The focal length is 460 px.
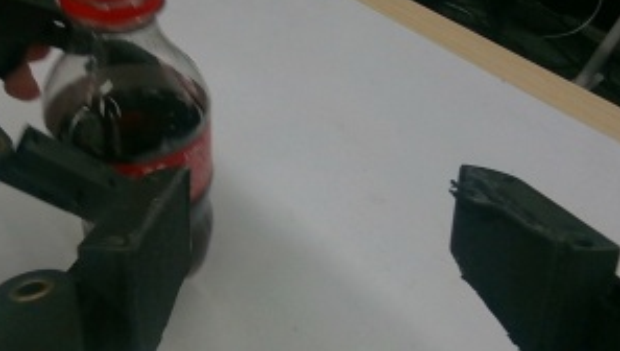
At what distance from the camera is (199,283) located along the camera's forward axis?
26.7 centimetres

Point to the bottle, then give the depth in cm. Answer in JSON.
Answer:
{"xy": [124, 118], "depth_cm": 14.7}

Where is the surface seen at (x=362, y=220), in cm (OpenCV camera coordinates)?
(3.5, 3.1, 31.5)

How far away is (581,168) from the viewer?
38.0 cm

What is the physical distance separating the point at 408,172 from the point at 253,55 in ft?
0.613

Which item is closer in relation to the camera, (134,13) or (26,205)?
(134,13)

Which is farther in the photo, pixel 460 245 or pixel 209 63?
pixel 209 63

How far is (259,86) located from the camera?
0.398 meters

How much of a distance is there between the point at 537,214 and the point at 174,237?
0.208ft

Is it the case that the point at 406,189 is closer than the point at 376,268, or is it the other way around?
the point at 376,268

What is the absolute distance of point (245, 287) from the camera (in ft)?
0.885

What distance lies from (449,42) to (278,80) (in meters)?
0.230

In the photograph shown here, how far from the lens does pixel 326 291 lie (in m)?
0.275

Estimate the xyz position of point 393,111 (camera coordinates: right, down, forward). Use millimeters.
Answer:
(72, -55, 398)

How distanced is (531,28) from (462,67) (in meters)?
1.594

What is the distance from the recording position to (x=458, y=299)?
0.284 m

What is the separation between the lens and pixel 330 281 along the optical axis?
0.921 ft

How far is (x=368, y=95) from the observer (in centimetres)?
41.0
